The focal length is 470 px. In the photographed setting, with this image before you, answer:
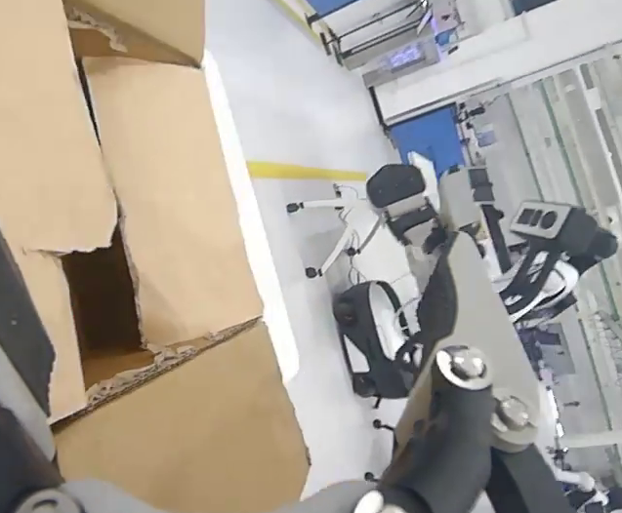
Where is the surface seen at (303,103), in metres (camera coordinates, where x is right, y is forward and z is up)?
(-0.052, 3.737, 1.231)

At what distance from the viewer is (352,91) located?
5.768 m

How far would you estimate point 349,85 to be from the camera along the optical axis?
5.653 m

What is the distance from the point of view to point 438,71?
6.713 meters

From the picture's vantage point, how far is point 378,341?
9.388 feet

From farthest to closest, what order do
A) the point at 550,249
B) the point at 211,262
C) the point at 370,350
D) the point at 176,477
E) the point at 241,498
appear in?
the point at 370,350, the point at 550,249, the point at 211,262, the point at 241,498, the point at 176,477

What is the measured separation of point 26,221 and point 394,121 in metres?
7.214

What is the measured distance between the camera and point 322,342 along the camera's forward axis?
274.8 cm

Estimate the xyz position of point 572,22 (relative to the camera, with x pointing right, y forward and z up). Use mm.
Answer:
(3230, 6068, 2896)

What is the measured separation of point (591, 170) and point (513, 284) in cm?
891.7

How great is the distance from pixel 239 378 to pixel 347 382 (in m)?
2.683

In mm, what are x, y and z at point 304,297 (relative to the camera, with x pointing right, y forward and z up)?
(-39, 2693, -231)

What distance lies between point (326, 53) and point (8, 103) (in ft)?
17.634

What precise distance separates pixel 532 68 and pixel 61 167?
7.236 meters

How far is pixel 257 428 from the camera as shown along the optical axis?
0.333 metres

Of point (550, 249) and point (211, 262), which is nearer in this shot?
point (211, 262)

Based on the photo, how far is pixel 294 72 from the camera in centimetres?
376.5

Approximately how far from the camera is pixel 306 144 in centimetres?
352.6

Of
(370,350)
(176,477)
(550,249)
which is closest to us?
(176,477)

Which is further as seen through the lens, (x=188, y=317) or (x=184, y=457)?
(x=188, y=317)

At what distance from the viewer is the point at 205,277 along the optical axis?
0.352 meters

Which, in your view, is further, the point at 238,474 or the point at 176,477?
the point at 238,474

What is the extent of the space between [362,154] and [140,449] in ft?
17.098
